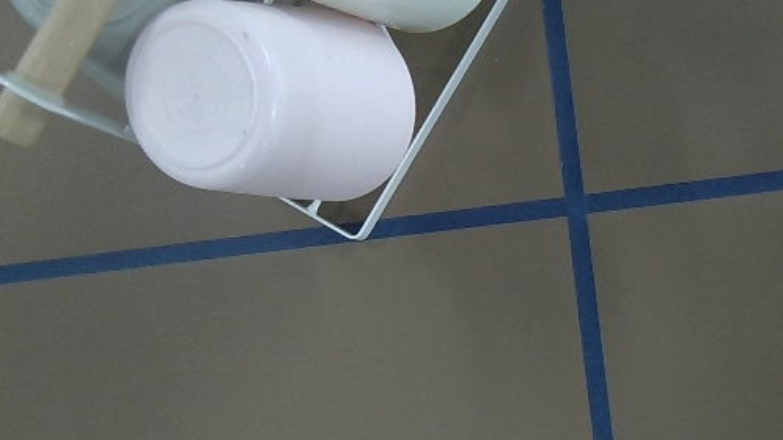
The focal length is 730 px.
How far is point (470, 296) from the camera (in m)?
0.375
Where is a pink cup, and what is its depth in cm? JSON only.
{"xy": [252, 98], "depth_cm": 21.7}
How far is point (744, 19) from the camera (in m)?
0.368
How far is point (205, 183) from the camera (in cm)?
22.7
